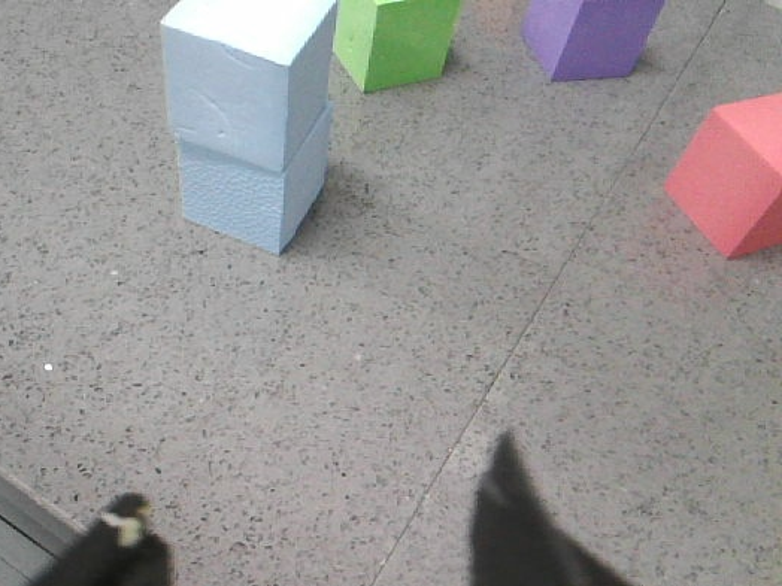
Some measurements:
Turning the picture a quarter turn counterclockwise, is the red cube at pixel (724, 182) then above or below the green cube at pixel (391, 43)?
above
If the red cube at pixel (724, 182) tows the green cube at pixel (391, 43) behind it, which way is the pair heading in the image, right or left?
right
